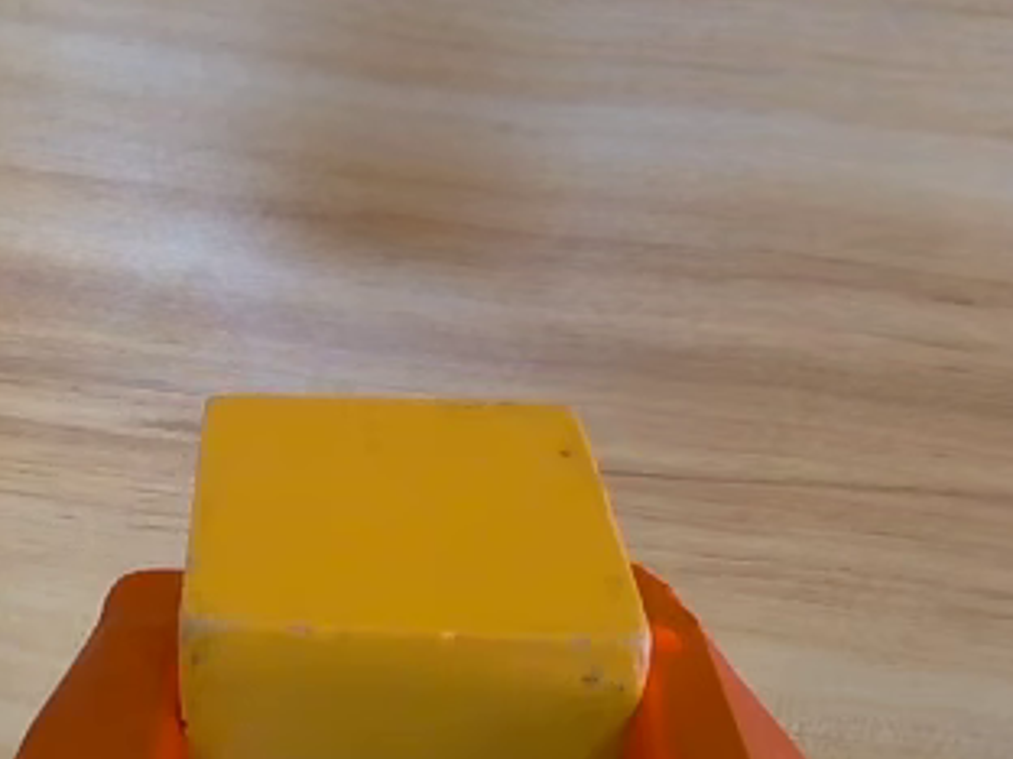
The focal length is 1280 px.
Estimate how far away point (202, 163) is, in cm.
21.0
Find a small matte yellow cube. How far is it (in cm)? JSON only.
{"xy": [413, 630], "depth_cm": 11.2}
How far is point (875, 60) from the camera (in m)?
0.20
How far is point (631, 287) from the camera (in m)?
0.22
